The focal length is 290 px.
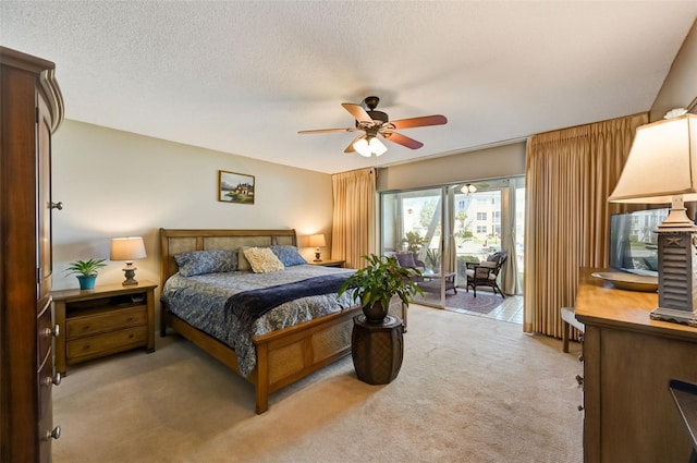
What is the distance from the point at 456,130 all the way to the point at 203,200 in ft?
11.3

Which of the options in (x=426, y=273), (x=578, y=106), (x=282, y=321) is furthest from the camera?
(x=426, y=273)

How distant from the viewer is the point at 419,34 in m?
1.69

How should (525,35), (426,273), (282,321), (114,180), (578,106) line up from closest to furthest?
(525,35) → (282,321) → (578,106) → (114,180) → (426,273)

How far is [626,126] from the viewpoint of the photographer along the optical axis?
2926 mm

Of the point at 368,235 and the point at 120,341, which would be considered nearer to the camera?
the point at 120,341

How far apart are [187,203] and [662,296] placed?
440 centimetres

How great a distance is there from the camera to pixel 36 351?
2.82ft

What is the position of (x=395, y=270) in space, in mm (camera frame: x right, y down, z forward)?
(400, 331, 2412)

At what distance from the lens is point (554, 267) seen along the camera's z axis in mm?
3373

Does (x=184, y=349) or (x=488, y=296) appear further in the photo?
(x=488, y=296)

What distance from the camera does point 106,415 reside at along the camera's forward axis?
201 cm

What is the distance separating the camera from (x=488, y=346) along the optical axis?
313 centimetres

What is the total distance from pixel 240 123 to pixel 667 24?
3319 mm

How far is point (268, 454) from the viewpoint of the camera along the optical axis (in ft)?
5.44

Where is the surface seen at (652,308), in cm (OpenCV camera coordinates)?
(120, 31, 113)

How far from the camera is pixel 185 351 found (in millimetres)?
3062

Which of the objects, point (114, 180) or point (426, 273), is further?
point (426, 273)

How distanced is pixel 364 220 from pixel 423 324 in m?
2.17

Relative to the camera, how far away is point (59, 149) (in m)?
2.94

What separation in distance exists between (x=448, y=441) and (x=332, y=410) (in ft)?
2.58

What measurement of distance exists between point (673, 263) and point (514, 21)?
56.1 inches

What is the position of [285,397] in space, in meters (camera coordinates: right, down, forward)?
(-0.49, 1.29, 2.22)
